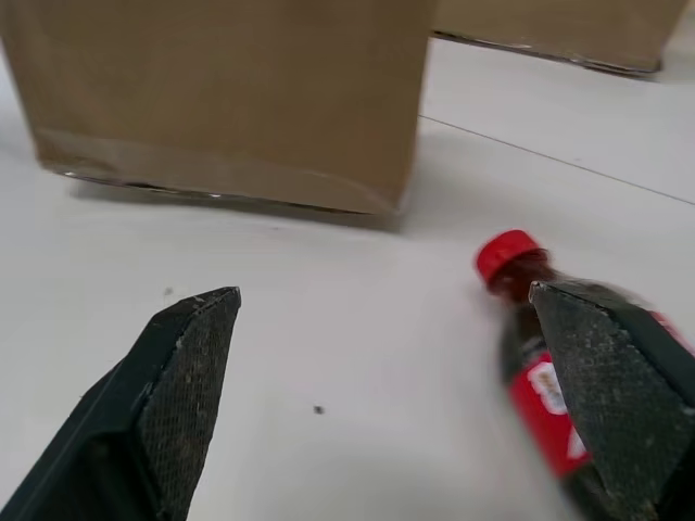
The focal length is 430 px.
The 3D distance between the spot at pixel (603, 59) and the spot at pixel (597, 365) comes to 42.7 centimeters.
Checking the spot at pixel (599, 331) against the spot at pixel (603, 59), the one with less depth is the spot at pixel (599, 331).
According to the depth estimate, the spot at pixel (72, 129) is 22.2 centimeters from the camera.
